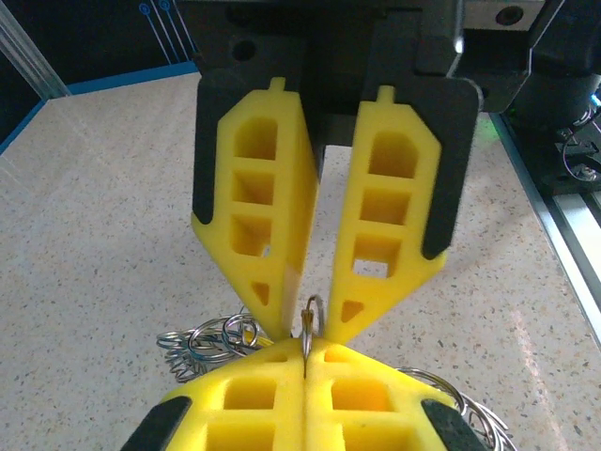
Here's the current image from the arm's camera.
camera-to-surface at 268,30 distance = 9 centimetres.
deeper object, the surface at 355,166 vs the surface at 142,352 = The surface at 142,352.
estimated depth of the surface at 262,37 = 9 centimetres.
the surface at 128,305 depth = 33 centimetres.
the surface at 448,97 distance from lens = 8 centimetres.
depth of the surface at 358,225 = 8 centimetres.
